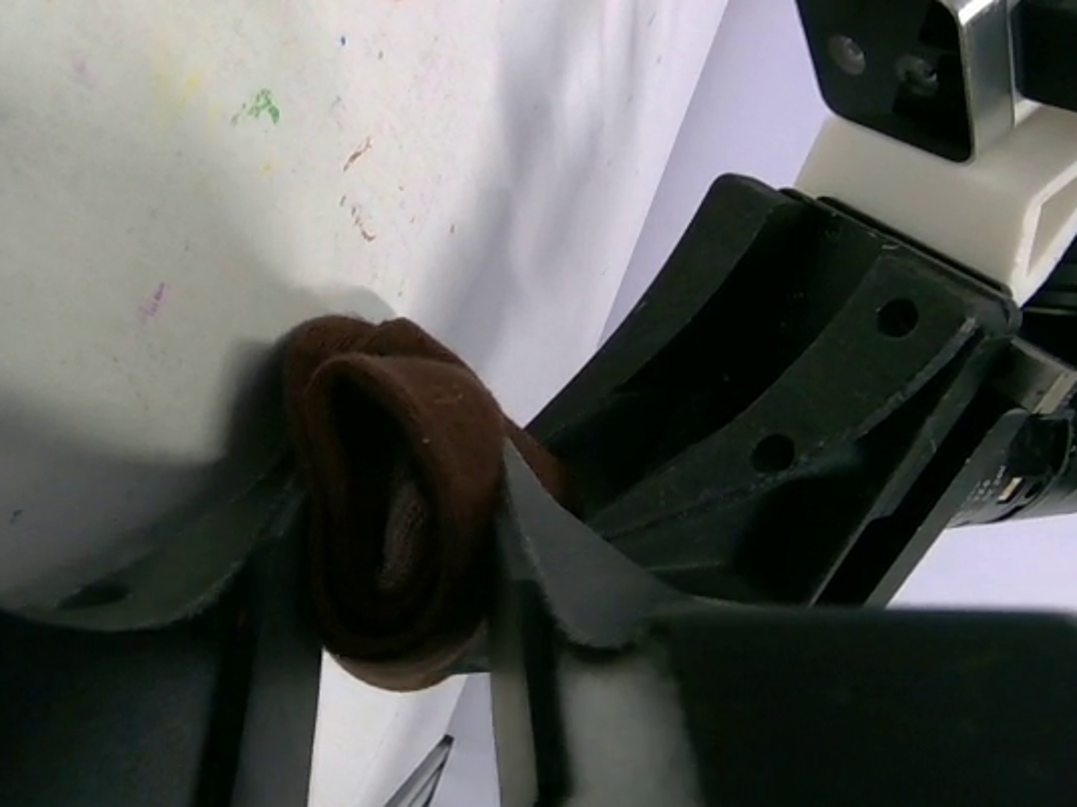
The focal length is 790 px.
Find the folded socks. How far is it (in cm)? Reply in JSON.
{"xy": [404, 438], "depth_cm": 11.9}
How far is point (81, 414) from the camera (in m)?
0.092
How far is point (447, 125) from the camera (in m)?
0.168
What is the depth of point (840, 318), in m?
0.149
